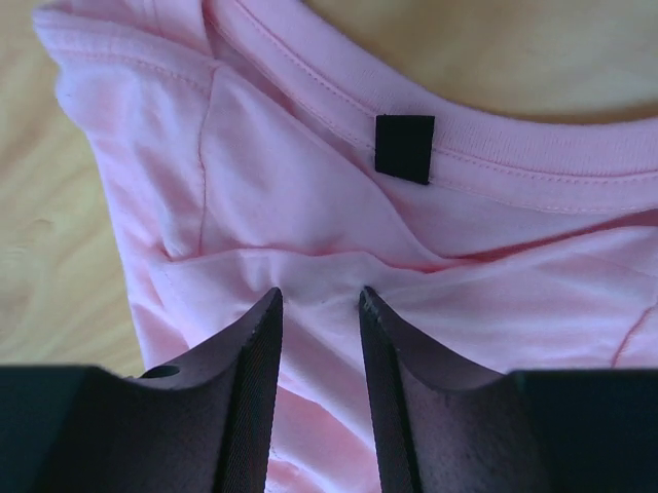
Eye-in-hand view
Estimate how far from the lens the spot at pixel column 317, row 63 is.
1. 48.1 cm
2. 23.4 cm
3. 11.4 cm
3
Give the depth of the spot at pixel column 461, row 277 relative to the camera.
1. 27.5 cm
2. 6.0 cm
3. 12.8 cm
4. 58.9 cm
3
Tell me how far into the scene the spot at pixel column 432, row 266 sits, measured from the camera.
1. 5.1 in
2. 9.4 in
1
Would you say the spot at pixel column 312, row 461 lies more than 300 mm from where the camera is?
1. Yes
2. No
2
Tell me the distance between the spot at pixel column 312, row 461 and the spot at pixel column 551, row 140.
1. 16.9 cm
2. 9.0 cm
1
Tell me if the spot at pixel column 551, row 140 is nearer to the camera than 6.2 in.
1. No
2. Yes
2
